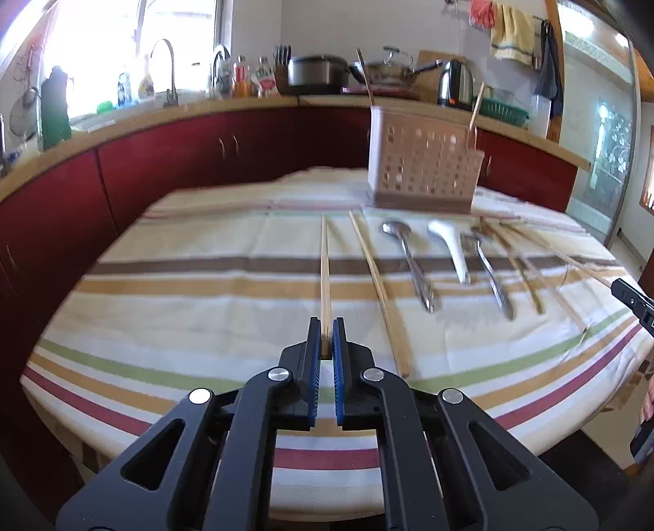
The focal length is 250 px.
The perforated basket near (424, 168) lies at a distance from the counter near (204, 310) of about 327 millimeters.
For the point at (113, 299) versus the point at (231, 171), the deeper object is the point at (231, 171).
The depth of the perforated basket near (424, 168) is 323 millimeters.
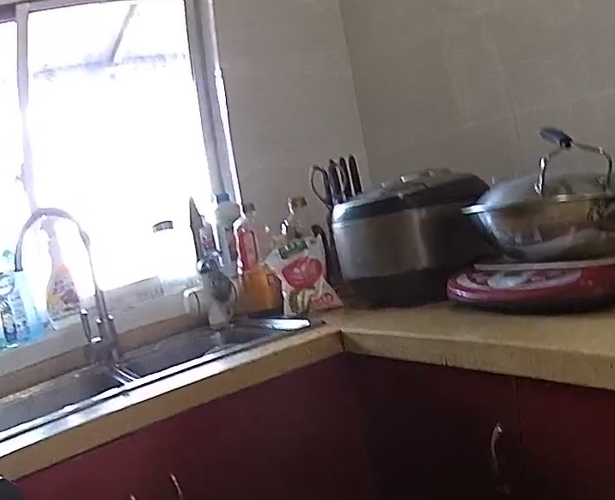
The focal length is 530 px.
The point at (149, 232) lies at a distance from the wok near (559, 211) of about 1053 millimeters.
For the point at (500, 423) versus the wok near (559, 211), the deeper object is the wok near (559, 211).
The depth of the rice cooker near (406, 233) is 935 millimeters.
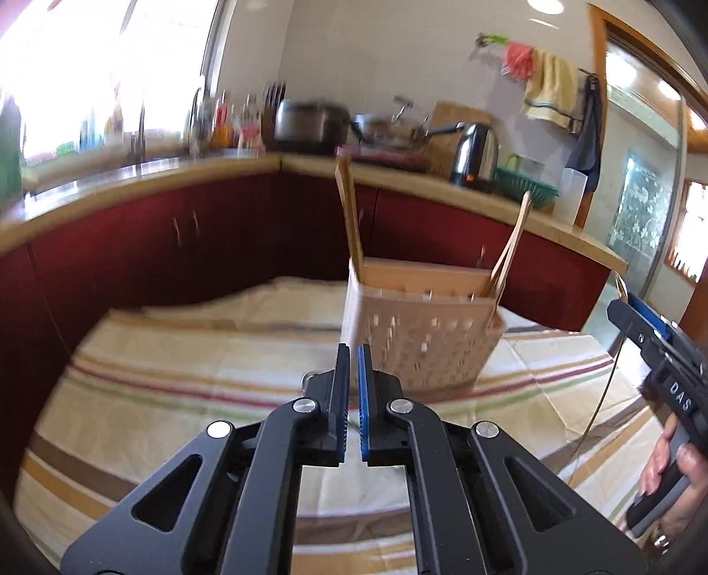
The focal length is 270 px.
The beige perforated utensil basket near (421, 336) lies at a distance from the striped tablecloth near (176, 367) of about 286 millimeters.
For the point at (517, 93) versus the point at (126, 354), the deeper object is the point at (517, 93).
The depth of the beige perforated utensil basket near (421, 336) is 243 millimeters.
